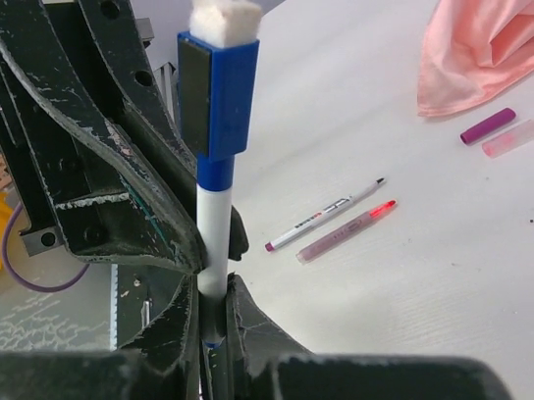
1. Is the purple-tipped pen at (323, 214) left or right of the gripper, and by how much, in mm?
I'd say 108 millimetres right.
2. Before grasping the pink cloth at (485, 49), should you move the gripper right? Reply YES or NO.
YES
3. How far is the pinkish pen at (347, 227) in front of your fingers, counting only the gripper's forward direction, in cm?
Around 16 centimetres to go.
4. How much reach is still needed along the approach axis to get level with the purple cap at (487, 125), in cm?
21 centimetres from the fingertips.
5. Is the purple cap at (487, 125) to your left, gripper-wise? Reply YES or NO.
NO
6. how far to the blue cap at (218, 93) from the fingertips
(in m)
0.09 metres, roughly.
